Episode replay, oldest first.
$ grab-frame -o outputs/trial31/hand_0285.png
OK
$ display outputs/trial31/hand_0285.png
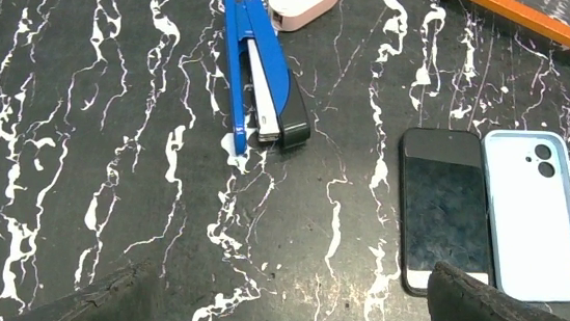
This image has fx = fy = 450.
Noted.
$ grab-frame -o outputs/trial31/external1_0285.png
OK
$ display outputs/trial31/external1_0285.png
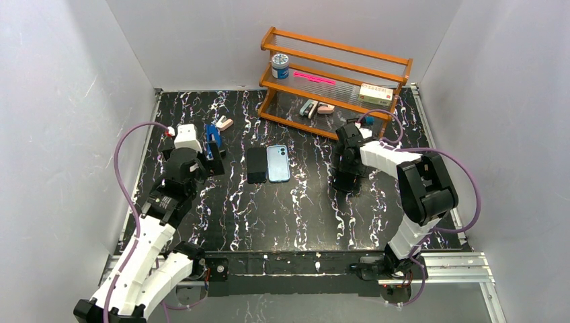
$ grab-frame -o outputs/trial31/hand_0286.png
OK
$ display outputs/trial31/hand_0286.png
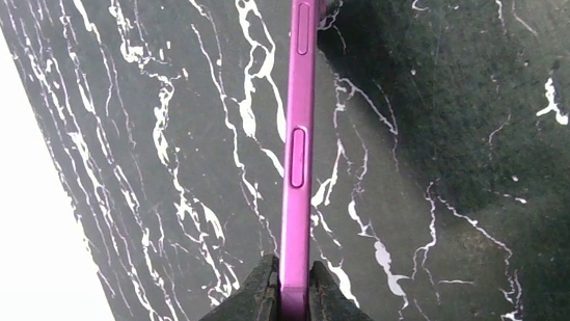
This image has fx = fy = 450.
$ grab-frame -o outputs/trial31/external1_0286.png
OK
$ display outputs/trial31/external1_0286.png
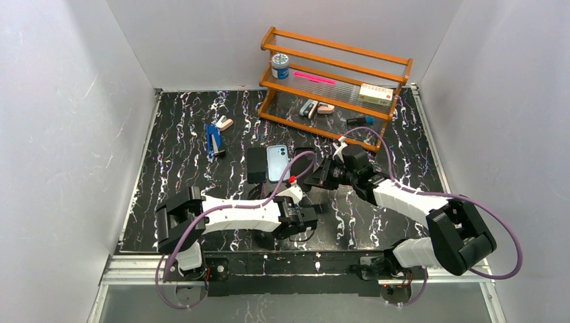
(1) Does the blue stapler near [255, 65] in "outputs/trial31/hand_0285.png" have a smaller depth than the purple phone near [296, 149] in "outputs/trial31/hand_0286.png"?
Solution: no
